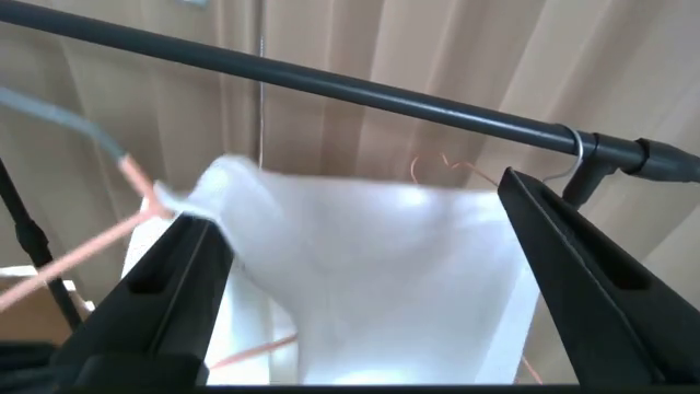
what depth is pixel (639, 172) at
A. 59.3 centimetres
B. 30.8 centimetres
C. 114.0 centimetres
B.
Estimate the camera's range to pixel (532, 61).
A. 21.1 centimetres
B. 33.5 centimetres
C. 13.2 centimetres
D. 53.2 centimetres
D.
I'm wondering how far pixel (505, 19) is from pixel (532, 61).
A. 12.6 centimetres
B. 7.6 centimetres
B.
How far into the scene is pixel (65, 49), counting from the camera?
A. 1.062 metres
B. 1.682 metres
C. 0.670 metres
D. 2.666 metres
C.
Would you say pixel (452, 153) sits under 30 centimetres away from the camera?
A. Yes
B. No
B.
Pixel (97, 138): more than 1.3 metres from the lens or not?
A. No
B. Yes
A.
